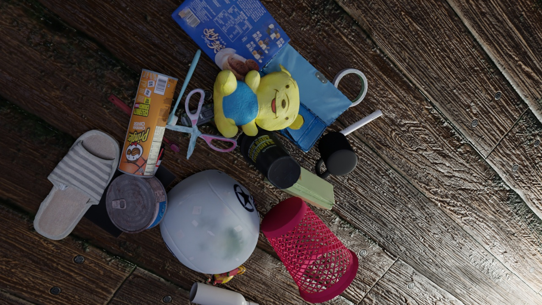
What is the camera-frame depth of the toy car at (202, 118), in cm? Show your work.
Opposite edges: (181, 123), (213, 110)
Real size parallel to the image plane ≈ 7.9 cm
Size in the image = √((213 - 181)² + (123 - 110)²) = 35 px
Focal length ≈ 390 px
Distance from the camera = focal length × real size / size in the image = 390 × 7.9 / 35 = 88.0 cm
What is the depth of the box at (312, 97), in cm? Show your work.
Opposite edges: (261, 70), (325, 129)
Real size parallel to the image plane ≈ 20.9 cm
Size in the image = √((325 - 261)² + (129 - 70)²) = 87 px
Distance from the camera = focal length × real size / size in the image = 390 × 20.9 / 87 = 93.7 cm
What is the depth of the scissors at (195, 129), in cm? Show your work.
Opposite edges: (191, 90), (230, 151)
Real size parallel to the image plane ≈ 16.2 cm
Size in the image = √((230 - 191)² + (151 - 90)²) = 72 px
Distance from the camera = focal length × real size / size in the image = 390 × 16.2 / 72 = 87.8 cm
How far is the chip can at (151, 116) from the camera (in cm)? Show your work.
Opposite edges: (161, 73), (135, 175)
Real size parallel to the image plane ≈ 22.3 cm
Size in the image = √((161 - 135)² + (175 - 73)²) = 105 px
Distance from the camera = focal length × real size / size in the image = 390 × 22.3 / 105 = 82.8 cm
